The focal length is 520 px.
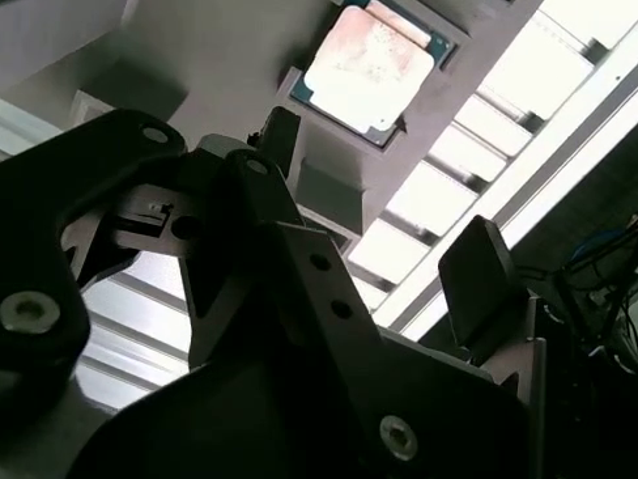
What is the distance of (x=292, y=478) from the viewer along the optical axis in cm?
6.5

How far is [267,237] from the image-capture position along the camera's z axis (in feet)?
0.31

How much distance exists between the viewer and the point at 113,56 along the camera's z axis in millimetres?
225

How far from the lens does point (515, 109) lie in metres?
0.23

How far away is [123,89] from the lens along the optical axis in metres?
0.21

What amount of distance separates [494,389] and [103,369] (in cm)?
32.0

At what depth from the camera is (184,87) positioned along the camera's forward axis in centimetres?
23.1

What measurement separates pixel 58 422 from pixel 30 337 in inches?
0.42

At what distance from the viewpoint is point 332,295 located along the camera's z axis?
8.4cm

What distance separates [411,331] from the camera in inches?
12.44

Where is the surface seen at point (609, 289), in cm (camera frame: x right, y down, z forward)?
(71.7, 12.5, 124.0)

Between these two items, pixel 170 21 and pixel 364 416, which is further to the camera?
pixel 170 21

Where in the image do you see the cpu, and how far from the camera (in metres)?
(366,62), 0.204 metres

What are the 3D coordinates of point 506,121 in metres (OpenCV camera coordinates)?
(0.088, -0.056, 0.237)

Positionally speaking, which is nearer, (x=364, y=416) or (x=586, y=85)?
(x=364, y=416)

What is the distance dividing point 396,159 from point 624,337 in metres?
1.12

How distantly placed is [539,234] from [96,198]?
4.230 ft

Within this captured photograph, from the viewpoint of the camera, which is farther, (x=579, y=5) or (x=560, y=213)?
(x=560, y=213)
